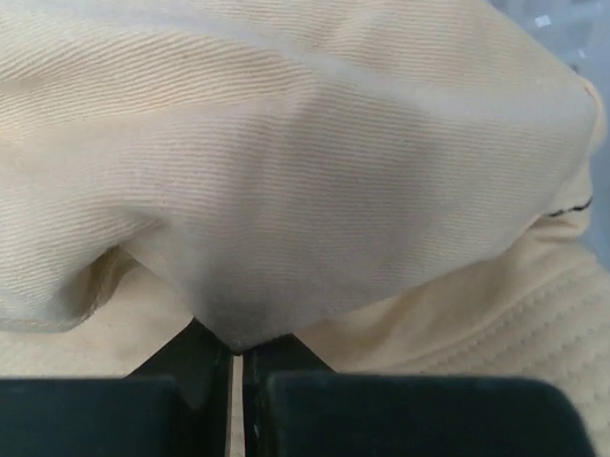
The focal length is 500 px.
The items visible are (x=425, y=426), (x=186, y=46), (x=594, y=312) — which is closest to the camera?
(x=425, y=426)

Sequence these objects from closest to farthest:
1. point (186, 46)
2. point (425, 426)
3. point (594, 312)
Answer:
1. point (425, 426)
2. point (186, 46)
3. point (594, 312)

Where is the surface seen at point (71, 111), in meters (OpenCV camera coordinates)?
(-0.045, -0.022, 0.091)

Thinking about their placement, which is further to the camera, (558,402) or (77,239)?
(77,239)

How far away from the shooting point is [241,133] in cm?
8.8

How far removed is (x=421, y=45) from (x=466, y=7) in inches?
0.52

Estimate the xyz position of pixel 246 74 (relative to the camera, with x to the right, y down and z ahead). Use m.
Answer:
(-0.011, -0.028, 0.089)

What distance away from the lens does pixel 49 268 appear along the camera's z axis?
0.297 ft

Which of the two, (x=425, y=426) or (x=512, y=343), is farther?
(x=512, y=343)

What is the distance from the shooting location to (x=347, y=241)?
102 millimetres

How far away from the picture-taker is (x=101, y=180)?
0.09 m

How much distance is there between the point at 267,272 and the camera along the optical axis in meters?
0.10

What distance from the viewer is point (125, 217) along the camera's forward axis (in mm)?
89

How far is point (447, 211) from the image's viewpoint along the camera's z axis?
0.353ft

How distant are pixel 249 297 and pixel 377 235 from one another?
0.03 m

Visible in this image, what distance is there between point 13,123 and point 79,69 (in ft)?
0.06

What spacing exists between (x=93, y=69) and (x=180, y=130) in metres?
0.02

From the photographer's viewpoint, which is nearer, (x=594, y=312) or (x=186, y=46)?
(x=186, y=46)

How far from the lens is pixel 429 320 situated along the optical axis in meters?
0.14

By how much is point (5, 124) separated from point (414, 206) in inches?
3.28

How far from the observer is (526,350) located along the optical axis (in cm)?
14.0

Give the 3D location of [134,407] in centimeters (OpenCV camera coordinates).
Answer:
(-1.2, 1.2, 3.3)

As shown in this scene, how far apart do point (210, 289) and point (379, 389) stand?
6.8 cm
